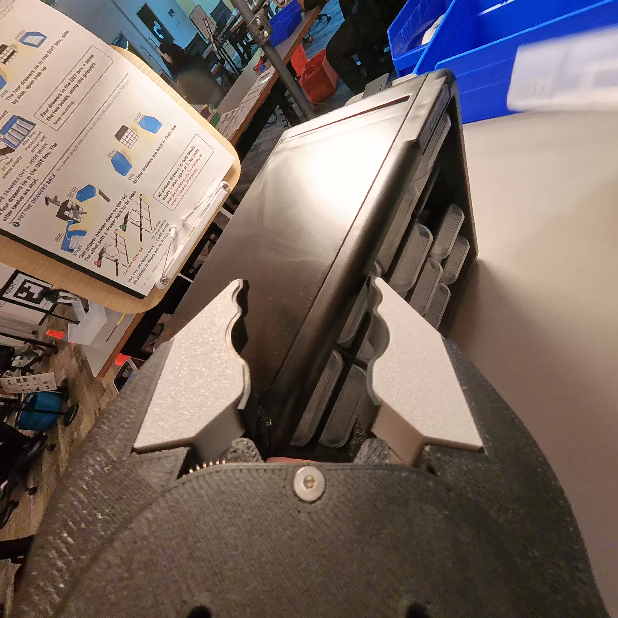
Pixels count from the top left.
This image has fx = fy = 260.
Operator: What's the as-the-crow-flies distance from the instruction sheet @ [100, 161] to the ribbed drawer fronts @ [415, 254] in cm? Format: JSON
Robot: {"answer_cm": 43.9}
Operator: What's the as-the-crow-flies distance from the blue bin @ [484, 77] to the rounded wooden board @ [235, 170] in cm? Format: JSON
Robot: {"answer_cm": 39.5}
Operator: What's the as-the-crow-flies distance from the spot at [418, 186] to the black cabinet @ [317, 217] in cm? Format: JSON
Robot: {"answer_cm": 7.4}
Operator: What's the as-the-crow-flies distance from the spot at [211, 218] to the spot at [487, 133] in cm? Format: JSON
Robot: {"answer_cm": 45.7}
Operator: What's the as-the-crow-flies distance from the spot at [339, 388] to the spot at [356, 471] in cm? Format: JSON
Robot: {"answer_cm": 12.3}
